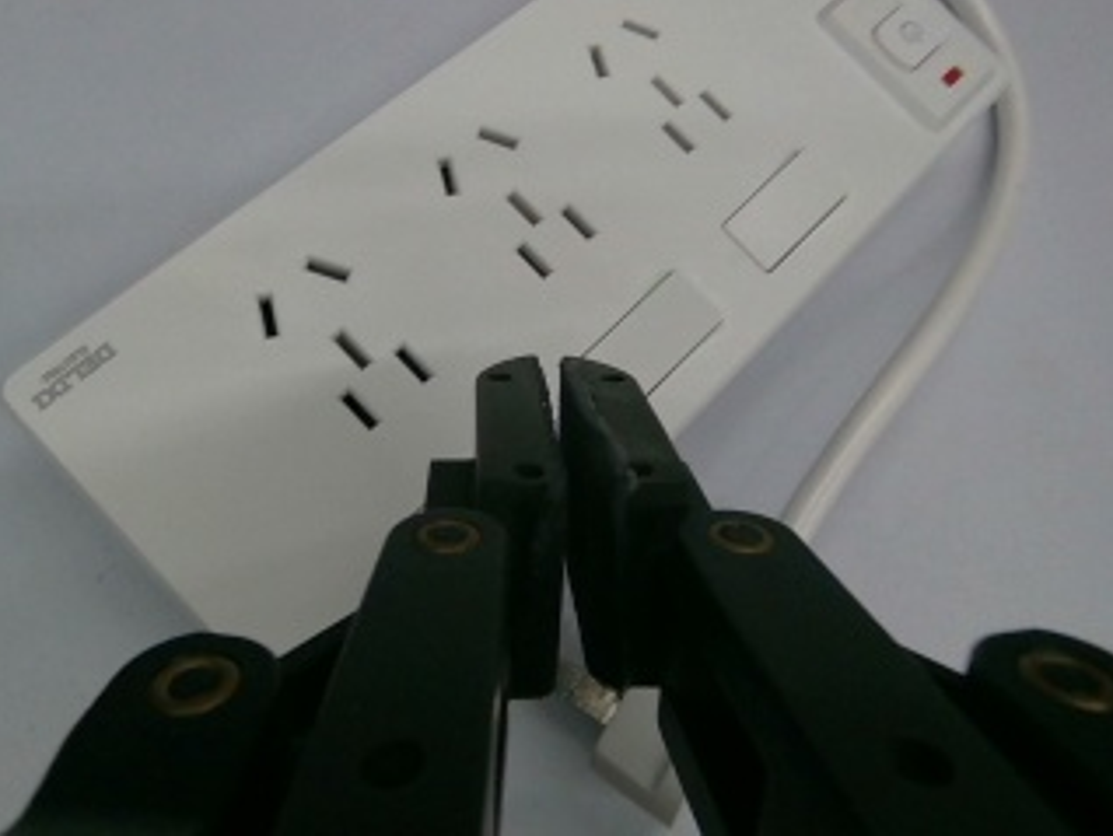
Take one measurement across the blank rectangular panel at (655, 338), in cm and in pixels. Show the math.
Physical size ≈ 1.3 cm
Opposite edges: (631, 313), (677, 361)
Size in the image = √((677 - 631)² + (361 - 313)²) = 66 px
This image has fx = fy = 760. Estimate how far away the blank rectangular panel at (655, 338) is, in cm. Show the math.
Depth = focal length × physical size / size in the image = 760 × 1.3 / 66 = 15.0 cm
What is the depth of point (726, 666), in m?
0.064
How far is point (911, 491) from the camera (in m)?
0.176
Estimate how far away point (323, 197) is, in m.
0.142
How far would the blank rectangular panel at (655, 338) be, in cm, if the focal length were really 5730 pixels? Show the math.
Depth = focal length × physical size / size in the image = 5730 × 1.3 / 66 = 112.9 cm
